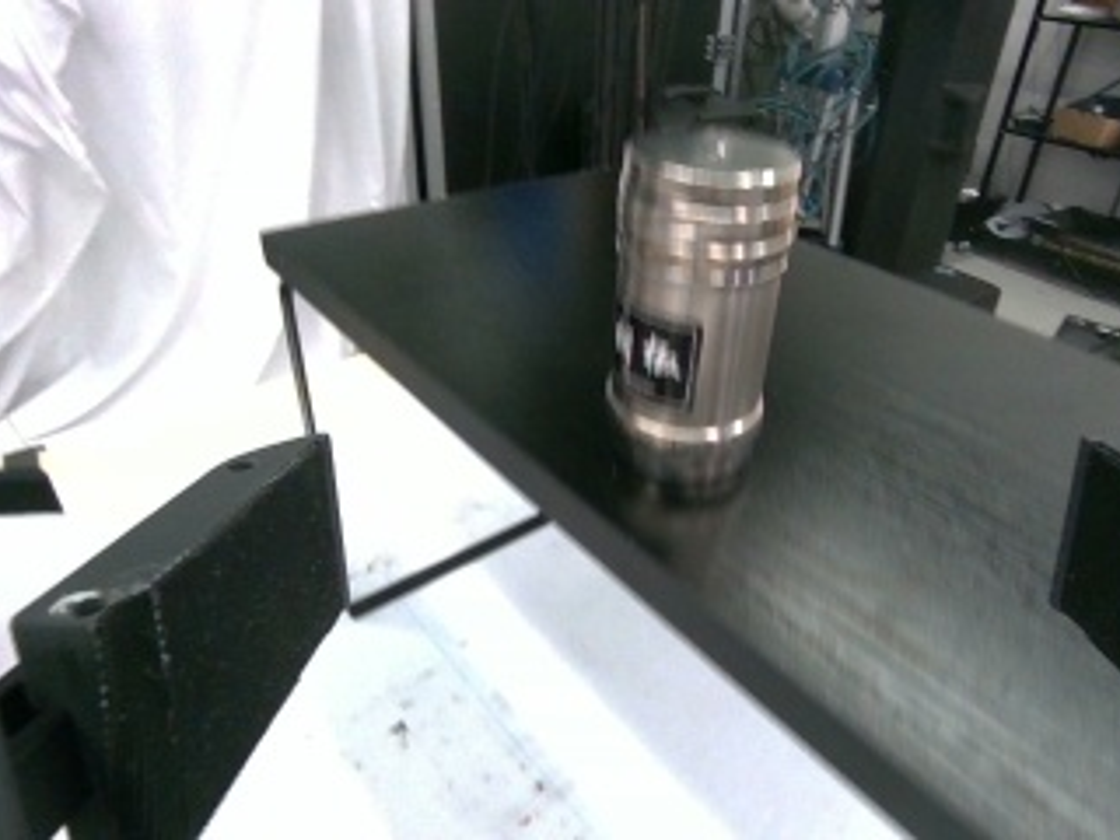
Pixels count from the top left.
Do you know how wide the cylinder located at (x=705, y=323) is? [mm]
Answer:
Approx. 37 millimeters.
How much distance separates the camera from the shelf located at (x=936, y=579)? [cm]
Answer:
Approx. 17.4 centimeters.
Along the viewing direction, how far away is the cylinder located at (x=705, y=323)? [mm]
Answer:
Approx. 172 millimeters.
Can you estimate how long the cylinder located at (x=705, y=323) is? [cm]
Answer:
Approx. 9.1 centimeters.
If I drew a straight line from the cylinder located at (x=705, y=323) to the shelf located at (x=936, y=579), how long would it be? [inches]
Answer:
Approx. 3.1 inches.
